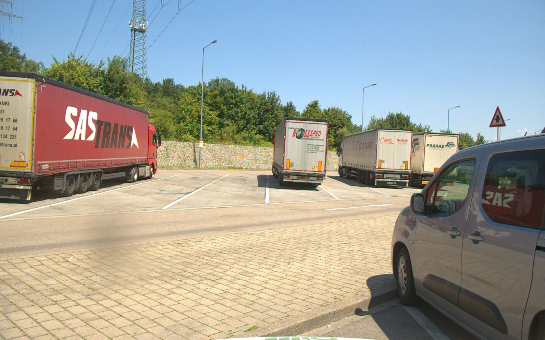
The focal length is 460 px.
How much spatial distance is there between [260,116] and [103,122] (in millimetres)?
39867

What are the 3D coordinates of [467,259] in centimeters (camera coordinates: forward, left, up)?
(378, -157, -72)

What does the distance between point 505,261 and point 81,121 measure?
17755 millimetres

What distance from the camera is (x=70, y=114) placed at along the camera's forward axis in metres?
17.1

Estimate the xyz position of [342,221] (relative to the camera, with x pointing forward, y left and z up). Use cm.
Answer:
(1140, -164, -129)

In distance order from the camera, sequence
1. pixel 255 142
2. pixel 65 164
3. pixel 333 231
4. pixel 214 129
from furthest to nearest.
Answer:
1. pixel 255 142
2. pixel 214 129
3. pixel 65 164
4. pixel 333 231

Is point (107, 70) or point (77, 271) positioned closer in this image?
point (77, 271)

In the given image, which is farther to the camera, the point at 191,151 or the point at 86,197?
the point at 191,151

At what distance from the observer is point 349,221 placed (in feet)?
37.6

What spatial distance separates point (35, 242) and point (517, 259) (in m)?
8.10

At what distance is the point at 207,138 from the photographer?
51834 millimetres

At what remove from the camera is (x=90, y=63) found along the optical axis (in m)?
44.2

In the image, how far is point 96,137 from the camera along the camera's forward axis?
1975 cm

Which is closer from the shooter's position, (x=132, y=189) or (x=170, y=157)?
(x=132, y=189)

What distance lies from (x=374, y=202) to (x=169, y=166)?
29785 millimetres

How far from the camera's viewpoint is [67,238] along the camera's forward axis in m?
8.94

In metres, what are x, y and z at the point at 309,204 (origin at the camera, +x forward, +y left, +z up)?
(18.64, -1.31, -1.43)

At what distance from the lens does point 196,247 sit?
754 centimetres

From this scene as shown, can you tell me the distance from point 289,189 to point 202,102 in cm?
2444

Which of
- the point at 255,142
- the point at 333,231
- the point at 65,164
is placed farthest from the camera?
the point at 255,142

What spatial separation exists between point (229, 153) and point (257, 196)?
30.5 m

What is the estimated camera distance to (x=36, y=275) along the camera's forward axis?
5.47 m

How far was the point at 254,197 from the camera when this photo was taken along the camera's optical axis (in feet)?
68.7
